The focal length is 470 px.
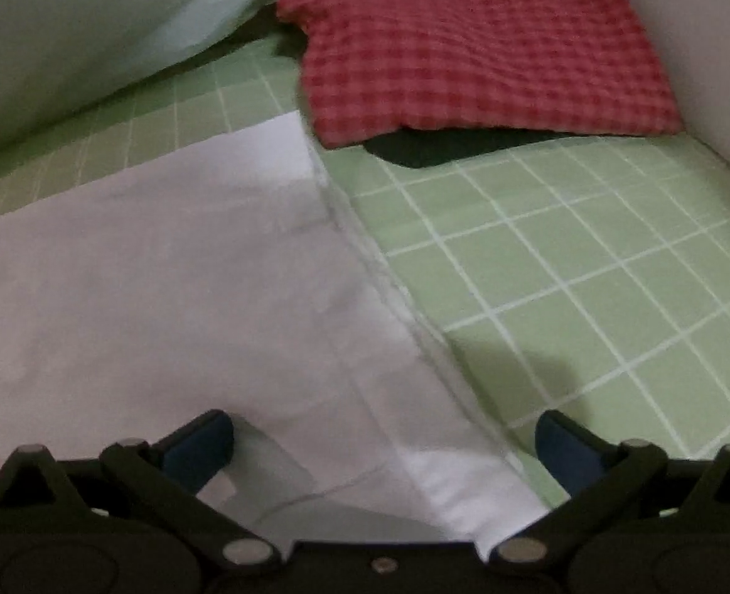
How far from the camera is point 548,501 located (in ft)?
0.39

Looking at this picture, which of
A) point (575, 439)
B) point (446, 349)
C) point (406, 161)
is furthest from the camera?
point (406, 161)

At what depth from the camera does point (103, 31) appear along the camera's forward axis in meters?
0.29

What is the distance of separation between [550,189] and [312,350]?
0.15m

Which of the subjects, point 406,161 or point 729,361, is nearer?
point 729,361

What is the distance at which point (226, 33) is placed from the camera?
13.66 inches

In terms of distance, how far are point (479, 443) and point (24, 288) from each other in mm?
223

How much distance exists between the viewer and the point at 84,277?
0.20 m

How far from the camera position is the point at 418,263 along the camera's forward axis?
200 millimetres

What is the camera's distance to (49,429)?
14.9 cm

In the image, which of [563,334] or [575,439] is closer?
[575,439]

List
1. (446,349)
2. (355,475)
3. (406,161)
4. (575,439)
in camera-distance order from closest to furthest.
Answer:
1. (575,439)
2. (355,475)
3. (446,349)
4. (406,161)

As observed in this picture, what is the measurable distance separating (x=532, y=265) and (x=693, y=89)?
0.22 m

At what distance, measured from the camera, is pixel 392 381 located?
159 mm

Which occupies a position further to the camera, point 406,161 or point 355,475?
point 406,161

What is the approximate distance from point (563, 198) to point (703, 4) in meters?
0.20

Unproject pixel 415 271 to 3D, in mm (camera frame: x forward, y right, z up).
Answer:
(197, 21, 11)

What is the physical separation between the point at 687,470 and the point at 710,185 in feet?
0.83

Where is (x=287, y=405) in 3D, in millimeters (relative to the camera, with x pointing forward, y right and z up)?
(154, -26, -36)

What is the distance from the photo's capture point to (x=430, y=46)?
23.6 cm

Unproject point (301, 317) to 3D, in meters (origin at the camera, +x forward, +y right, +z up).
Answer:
(0.178, -0.024, -0.008)

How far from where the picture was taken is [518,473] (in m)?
0.13

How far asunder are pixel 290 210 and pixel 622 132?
0.711ft
